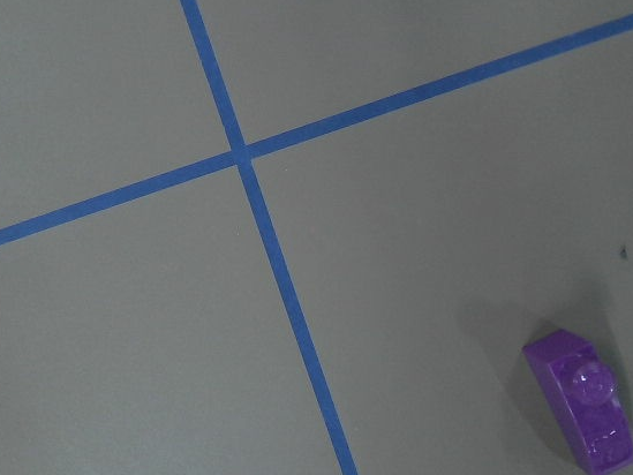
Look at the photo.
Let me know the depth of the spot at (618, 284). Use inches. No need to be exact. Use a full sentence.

From the lens, the spot at (618, 284) is about 15 in away.

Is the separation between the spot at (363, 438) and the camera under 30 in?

Yep

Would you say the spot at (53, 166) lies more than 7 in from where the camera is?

Yep

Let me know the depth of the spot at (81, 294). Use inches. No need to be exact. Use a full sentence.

The spot at (81, 294) lies at roughly 14 in from the camera.

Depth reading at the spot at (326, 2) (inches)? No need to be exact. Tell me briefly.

The spot at (326, 2) is at a depth of 14 in.

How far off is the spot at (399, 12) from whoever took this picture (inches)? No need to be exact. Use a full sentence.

From the lens, the spot at (399, 12) is about 14 in away.

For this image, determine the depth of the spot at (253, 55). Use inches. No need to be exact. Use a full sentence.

The distance from the camera to the spot at (253, 55) comes out to 14 in.

